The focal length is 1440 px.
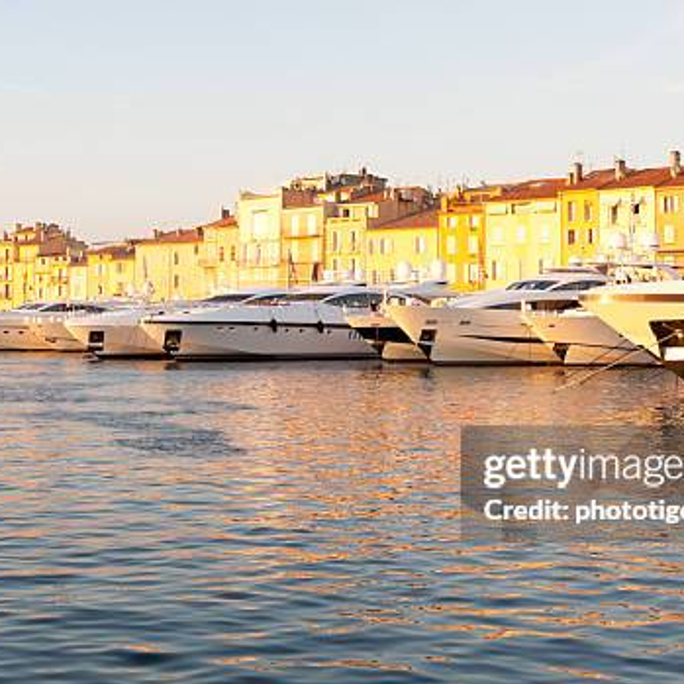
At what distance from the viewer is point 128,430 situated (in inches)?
1311

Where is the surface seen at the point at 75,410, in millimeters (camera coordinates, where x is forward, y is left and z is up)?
(39788, 7322, -1881)

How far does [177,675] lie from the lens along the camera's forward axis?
10805 mm

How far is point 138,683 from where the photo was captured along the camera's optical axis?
1057cm

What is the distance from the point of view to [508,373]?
2372 inches

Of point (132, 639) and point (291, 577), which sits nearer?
point (132, 639)

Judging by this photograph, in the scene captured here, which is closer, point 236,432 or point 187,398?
point 236,432

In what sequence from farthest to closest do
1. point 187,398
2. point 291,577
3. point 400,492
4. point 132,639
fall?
point 187,398
point 400,492
point 291,577
point 132,639

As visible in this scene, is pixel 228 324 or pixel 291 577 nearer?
pixel 291 577

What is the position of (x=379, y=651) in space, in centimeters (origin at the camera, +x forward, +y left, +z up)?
(1153, -30, -245)

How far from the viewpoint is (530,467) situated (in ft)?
85.9

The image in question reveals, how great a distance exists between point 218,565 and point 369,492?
635 centimetres

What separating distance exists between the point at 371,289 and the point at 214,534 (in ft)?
195

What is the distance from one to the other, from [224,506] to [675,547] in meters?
6.55

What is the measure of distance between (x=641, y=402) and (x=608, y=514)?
22579 mm

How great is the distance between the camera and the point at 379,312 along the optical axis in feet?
235

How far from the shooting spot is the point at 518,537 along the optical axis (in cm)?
1698

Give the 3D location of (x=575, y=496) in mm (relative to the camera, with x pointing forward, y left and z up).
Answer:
(21035, -3389, -2248)

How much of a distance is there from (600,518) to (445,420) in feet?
55.2

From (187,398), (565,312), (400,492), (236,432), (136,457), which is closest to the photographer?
(400,492)

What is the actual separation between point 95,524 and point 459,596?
21.1 ft

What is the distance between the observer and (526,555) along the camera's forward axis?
15810 mm

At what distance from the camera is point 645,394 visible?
44.9 metres
